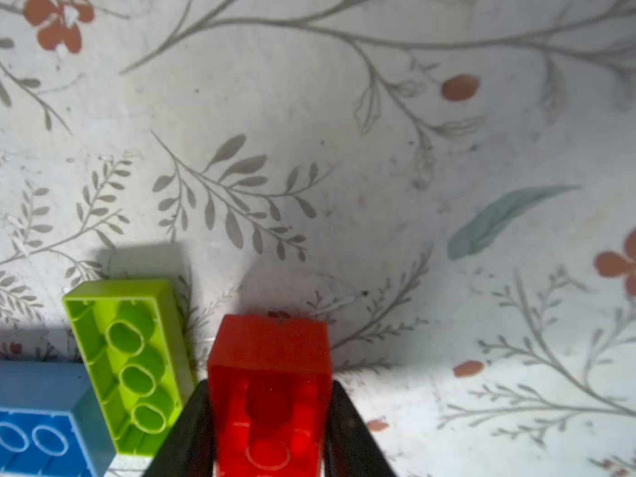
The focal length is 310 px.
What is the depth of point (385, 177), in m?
0.082
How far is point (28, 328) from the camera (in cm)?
12.1
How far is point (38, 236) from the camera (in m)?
0.106
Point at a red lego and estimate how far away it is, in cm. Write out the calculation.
Position in the image: (271, 373)
Edge pixels: (212, 408), (327, 408)
Size in the image = 327 - 212 = 115 px
True size ≈ 3.0 cm
Distance = focal length × true size / size in the image = 310 × 3.0 / 115 = 8.1 cm
